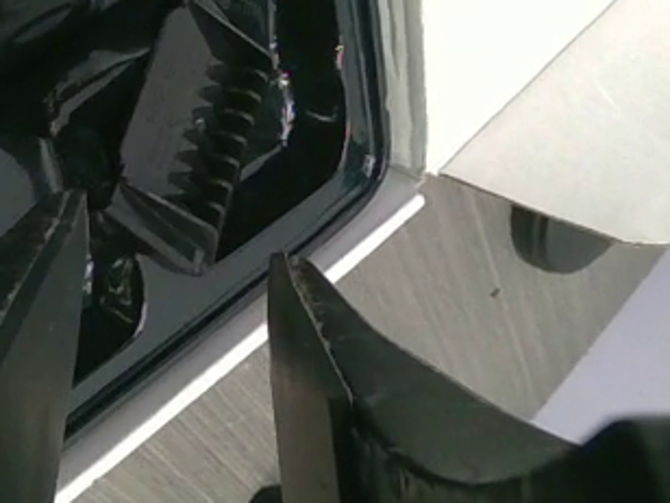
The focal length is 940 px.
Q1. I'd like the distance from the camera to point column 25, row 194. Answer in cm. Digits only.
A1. 16.4

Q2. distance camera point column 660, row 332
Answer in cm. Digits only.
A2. 61.4

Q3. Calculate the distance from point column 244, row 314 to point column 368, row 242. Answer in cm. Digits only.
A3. 3.8

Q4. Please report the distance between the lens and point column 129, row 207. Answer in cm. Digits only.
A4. 17.6

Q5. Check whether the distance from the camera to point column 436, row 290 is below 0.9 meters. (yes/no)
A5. Yes

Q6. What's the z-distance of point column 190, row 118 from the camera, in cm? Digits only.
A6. 17.7

